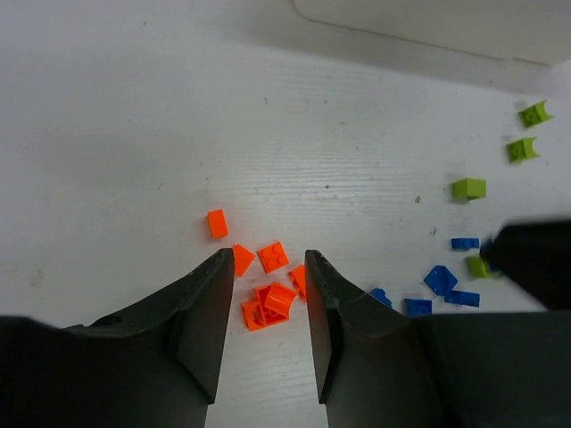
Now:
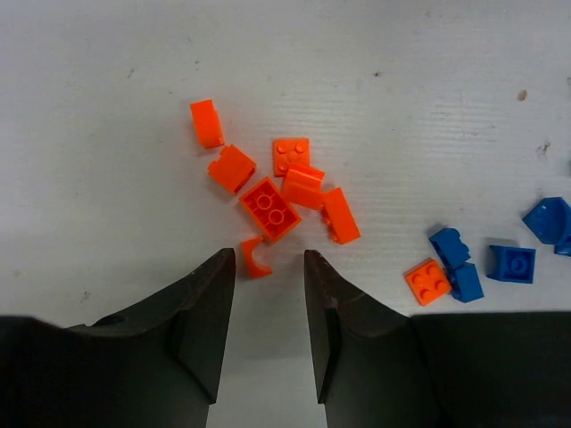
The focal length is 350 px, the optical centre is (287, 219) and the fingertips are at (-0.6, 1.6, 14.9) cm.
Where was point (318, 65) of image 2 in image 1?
[288, 181]
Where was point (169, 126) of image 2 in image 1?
[188, 224]
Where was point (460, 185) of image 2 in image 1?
[383, 259]
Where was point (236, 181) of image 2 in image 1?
[240, 267]
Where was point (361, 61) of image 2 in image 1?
[316, 177]
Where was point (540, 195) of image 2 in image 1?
[433, 264]
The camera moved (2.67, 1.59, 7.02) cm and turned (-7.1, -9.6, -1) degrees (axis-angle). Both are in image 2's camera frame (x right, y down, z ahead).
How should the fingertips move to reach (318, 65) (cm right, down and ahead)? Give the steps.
Match in image 1: (288, 181)
Lens distortion: small
Without the rotation = (288, 181) rotated by (7.1, 9.6, 1) degrees = (349, 136)
Parallax in y = 136 - 65 = 71 px
Pixels from centre = 136 - 219 = -83 px
Depth = (focal length * move down - pixels from centre * move ahead) / parallax = (350 * 1.59 - (-83) * 7.02) / 71 = (556.5 - (-582.66)) / 71 = 1139.16 / 71 = 16.0 cm
Right of the camera = (x - centre x) * depth / focal length = (318 - 287) * 16.0 / 350 = 1.4 cm
Down from the camera = (y - centre y) * depth / focal length = (65 - 219) * 16.0 / 350 = -7.0 cm
From the fingertips = (right, down, depth) - fingertips = (1.4, -7.0, 16.0) - (-0.6, 1.6, 14.9) = (2.0, -8.6, 1.1) cm
Is that point where the fingertips would close? no
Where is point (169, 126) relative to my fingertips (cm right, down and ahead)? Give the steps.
Match in image 1: (188, 224)
Lens distortion: small
Without the rotation = (188, 224) rotated by (7.1, 9.6, 1) degrees = (249, 180)
Parallax in x = 249 - 169 = 80 px
Pixels from centre = 249 - 287 = -38 px
Depth = (focal length * move right - pixels from centre * move ahead) / parallax = (350 * 2.67 - (-38) * 7.02) / 80 = (934.5 - (-266.76)) / 80 = 1201.26 / 80 = 15.0 cm
Right of the camera = (x - centre x) * depth / focal length = (169 - 287) * 15.0 / 350 = -5.1 cm
Down from the camera = (y - centre y) * depth / focal length = (126 - 219) * 15.0 / 350 = -4.0 cm
From the fingertips = (right, down, depth) - fingertips = (-5.1, -4.0, 15.0) - (-0.6, 1.6, 14.9) = (-4.5, -5.6, 0.1) cm
Is that point where the fingertips would close? no
